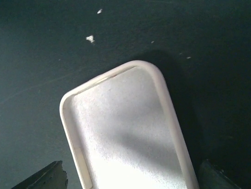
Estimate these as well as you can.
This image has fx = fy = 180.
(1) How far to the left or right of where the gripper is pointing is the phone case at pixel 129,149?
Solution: 2 mm to the left.
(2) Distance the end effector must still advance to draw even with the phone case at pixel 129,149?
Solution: 20 mm from the fingertips.
